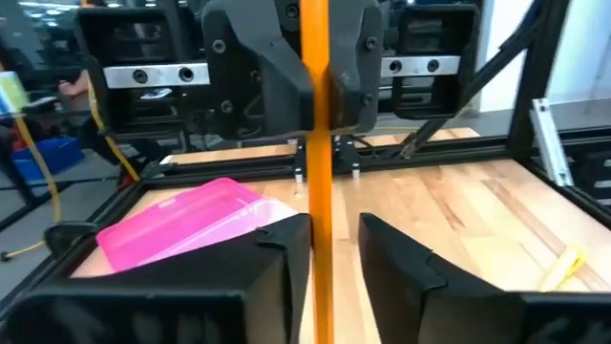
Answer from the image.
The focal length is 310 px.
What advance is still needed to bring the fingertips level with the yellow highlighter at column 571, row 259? For the fingertips to be even with the yellow highlighter at column 571, row 259, the arm must advance 19.4 cm.
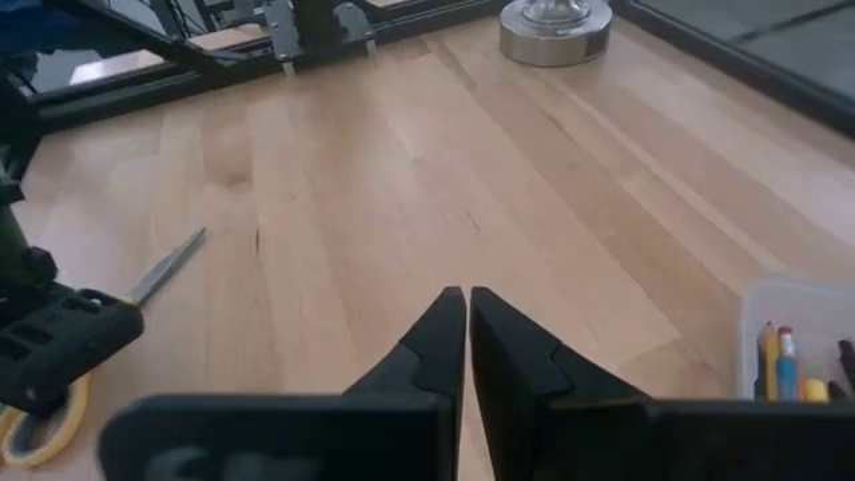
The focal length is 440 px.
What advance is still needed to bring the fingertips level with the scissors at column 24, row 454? For the fingertips to be even with the scissors at column 24, row 454, the arm must advance 9.2 cm.
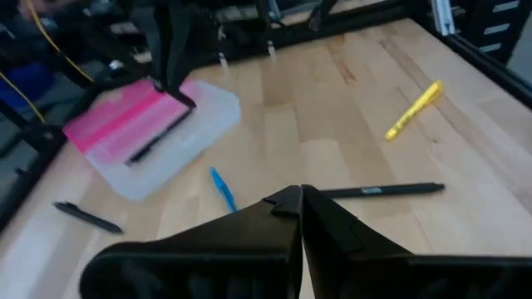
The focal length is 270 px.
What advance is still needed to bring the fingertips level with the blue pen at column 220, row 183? For the fingertips to be even with the blue pen at column 220, row 183, the arm must advance 21.1 cm.
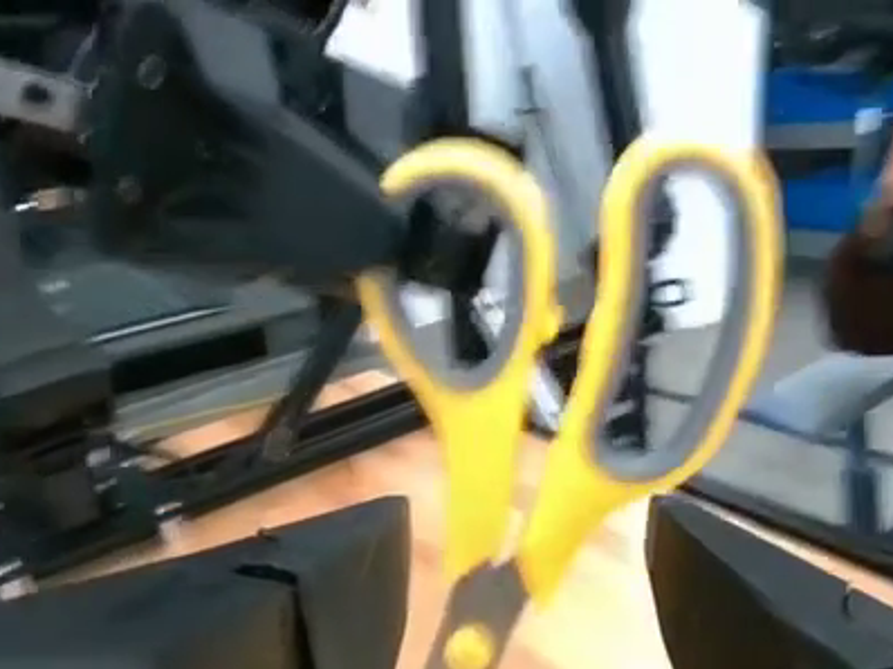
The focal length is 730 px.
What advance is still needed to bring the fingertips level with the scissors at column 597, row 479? For the fingertips to be even with the scissors at column 597, row 479, the arm must advance 3.5 cm.
